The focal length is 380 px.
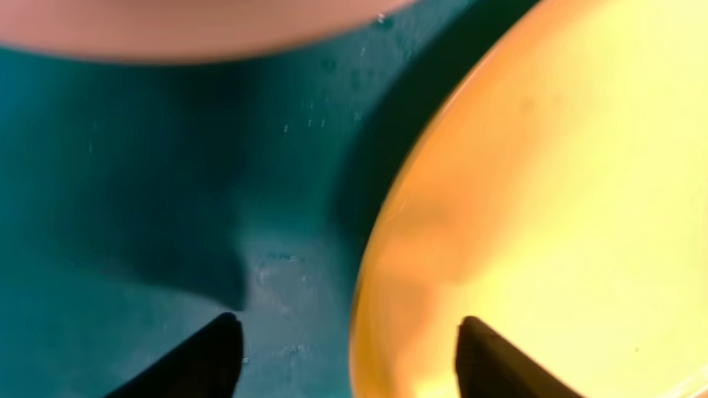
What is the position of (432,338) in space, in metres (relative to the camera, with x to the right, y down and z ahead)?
(0.025, 0.044, 0.120)

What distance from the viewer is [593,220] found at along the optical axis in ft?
0.380

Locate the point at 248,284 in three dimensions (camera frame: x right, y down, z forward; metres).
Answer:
(-0.028, 0.023, 0.102)

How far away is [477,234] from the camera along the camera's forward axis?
10.9 centimetres

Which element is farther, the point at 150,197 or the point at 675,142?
the point at 675,142

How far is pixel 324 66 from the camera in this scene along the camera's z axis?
0.282 feet

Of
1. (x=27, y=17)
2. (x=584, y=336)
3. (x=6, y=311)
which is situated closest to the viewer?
(x=27, y=17)

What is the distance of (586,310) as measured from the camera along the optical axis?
0.425 feet

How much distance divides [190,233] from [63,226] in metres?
0.028

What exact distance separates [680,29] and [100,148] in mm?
145

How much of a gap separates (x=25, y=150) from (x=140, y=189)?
2.4 cm

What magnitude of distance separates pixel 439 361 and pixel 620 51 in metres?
0.103

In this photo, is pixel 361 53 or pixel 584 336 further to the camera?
pixel 584 336

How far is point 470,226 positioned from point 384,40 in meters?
0.055

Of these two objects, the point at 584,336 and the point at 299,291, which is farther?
the point at 584,336

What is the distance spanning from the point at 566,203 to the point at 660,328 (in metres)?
0.075

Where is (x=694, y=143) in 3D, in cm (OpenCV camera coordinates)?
(10.1, -1.6, 11.3)

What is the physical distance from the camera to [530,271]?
4.66 inches

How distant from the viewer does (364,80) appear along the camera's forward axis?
0.089 m

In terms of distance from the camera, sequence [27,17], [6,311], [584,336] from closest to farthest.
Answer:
[27,17], [6,311], [584,336]

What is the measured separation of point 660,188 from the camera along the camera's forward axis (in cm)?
11.7

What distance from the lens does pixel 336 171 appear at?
9.6 centimetres

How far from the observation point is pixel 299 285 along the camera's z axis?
0.106 metres
